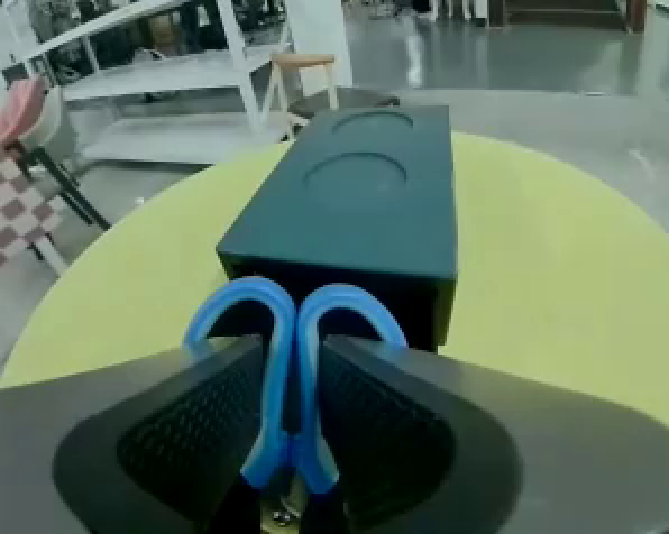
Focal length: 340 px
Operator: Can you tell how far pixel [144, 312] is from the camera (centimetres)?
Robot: 27.5
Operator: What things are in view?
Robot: A round yellow table, a dark teal box, gripper fingers with blue loops, chairs and white shelves are in view.
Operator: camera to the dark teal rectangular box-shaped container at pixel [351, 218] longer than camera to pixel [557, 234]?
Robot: no
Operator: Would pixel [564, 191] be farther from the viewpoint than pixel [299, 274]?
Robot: yes
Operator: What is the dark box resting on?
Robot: The dark teal box is on the round yellow table.
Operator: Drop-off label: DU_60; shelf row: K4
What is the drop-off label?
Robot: The drop-off label is DU_60.
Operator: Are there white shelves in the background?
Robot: Yes, there are white shelves in the background.
